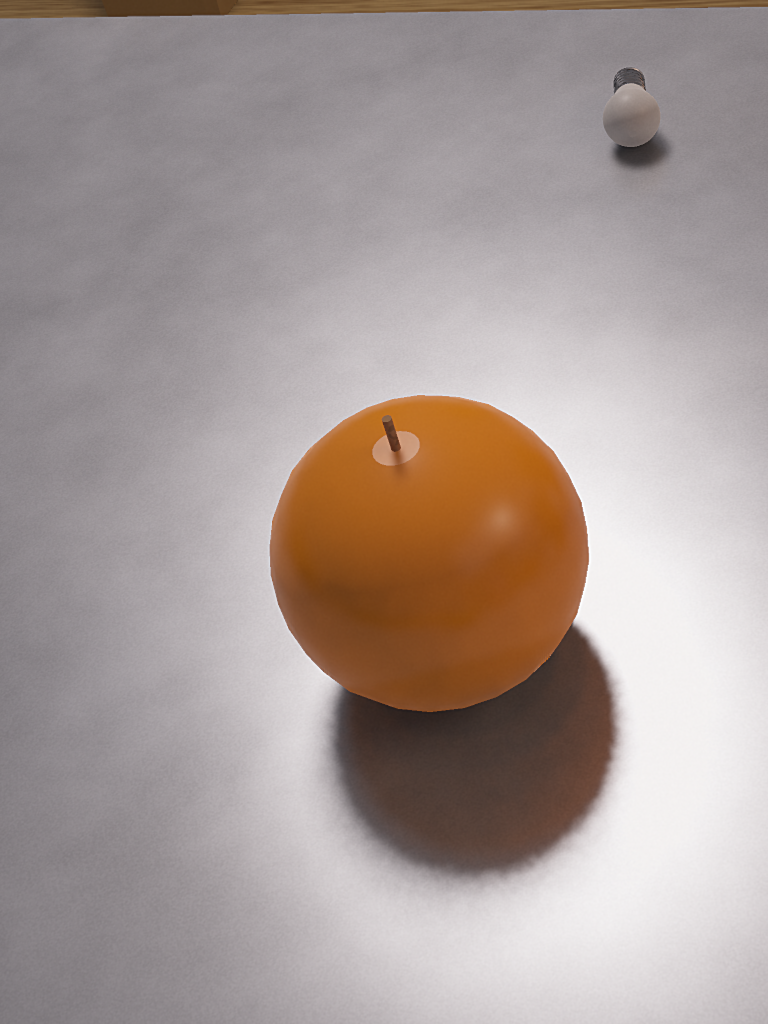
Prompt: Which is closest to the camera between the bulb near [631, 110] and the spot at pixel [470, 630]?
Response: spot at pixel [470, 630]

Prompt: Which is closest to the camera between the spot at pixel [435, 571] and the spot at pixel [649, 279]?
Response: spot at pixel [435, 571]

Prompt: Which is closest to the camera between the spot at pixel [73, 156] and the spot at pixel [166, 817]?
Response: spot at pixel [166, 817]

